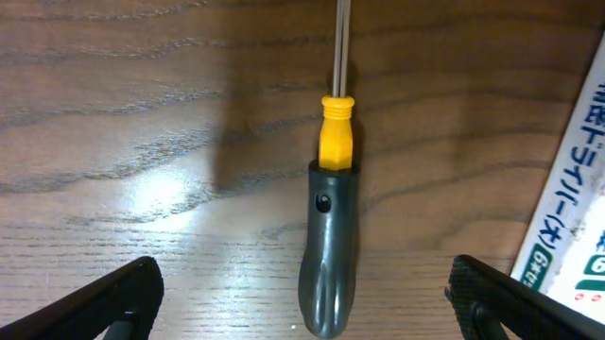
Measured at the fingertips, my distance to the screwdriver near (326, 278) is 0.022 meters.
